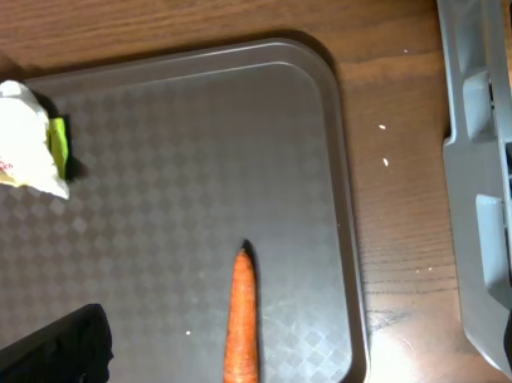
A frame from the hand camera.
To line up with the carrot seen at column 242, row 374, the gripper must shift left.
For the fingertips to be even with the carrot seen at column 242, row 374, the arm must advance 6.0 inches.
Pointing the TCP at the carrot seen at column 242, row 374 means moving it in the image down.
